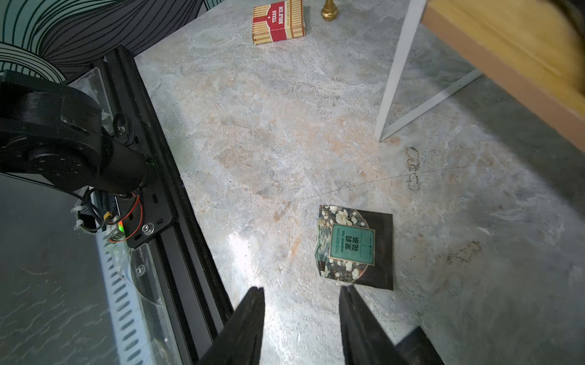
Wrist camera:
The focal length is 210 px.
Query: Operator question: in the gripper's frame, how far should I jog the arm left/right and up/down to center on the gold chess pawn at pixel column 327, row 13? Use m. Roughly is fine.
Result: Move the gripper 0.05 m right and 0.17 m up.
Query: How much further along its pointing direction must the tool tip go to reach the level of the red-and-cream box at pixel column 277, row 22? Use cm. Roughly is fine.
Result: Approx. 35 cm.
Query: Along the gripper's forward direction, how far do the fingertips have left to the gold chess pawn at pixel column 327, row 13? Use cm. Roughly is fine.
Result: About 36 cm.
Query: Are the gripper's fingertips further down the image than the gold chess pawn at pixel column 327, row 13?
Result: Yes.
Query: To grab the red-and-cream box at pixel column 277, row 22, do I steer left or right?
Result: That's left.
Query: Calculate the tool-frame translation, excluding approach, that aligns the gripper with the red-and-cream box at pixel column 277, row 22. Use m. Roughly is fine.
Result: Move 0.04 m left and 0.16 m up.
